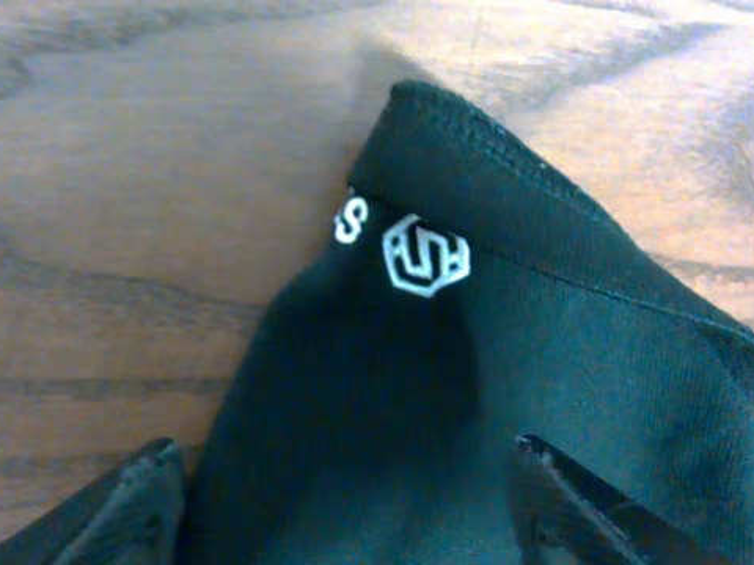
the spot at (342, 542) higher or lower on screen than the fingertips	lower
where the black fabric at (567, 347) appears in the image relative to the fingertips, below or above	above
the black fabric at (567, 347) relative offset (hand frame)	5.3 cm right, 0.6 cm up and 3.0 cm forward
